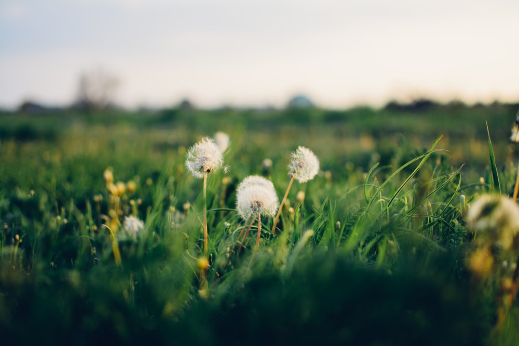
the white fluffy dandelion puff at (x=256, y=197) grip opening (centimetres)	4.9
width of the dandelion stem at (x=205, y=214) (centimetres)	0.3
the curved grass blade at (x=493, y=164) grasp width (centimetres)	0.5
